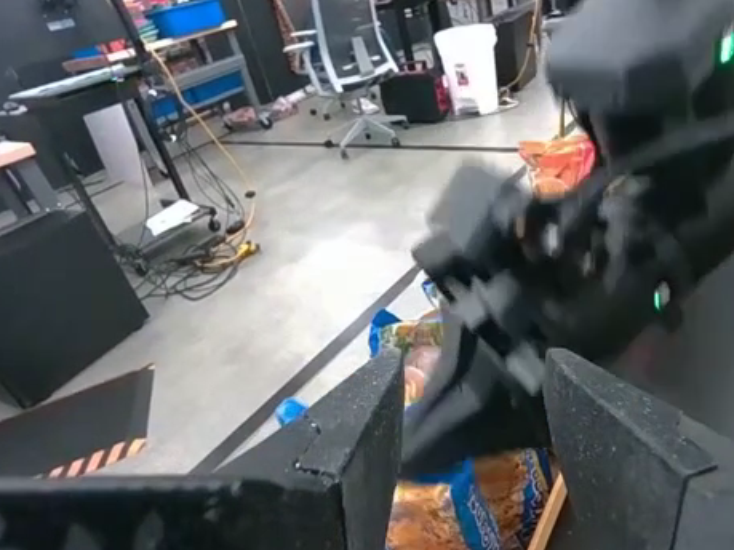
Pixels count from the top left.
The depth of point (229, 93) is 4.61 metres.
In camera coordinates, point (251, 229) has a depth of 3.08 metres.
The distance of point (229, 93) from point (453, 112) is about 2.00 metres.
